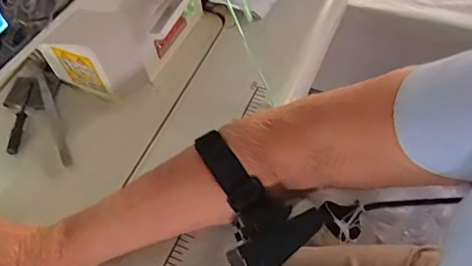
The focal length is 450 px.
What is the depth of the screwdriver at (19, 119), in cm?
43.0
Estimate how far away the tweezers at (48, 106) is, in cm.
43.1
